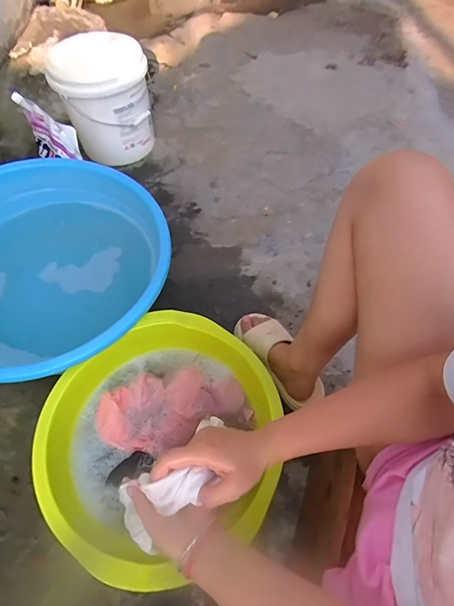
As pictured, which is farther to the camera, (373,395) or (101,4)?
(101,4)

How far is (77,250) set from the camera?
87.0 cm

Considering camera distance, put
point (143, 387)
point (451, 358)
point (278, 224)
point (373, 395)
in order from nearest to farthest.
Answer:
1. point (451, 358)
2. point (373, 395)
3. point (143, 387)
4. point (278, 224)

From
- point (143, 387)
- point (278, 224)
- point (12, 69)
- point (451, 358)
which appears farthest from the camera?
point (12, 69)

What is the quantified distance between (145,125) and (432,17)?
174.8 cm

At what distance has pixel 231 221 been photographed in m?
1.03

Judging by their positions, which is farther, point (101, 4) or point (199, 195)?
point (101, 4)

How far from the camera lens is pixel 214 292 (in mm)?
894

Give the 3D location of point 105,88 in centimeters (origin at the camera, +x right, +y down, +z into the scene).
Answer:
(-32.3, -56.7, 96.1)

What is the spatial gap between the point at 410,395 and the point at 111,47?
3.784 feet

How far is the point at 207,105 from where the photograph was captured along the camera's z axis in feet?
4.34

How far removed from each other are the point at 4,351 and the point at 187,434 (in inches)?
15.27

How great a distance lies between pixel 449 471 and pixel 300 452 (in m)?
0.17

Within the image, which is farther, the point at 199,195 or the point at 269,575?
the point at 199,195

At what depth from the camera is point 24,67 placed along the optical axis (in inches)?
53.34

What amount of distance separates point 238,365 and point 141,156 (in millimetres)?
802

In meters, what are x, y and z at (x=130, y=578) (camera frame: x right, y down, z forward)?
(-0.128, 0.362, 0.478)

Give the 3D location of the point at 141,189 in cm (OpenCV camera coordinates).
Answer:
(-18.4, -24.5, 78.6)

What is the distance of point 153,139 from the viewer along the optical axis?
116.1 cm

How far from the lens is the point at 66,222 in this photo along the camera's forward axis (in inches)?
33.30

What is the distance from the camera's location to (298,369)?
67.1 cm

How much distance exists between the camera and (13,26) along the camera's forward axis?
1.41 m

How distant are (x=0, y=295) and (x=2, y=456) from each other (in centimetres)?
32.0
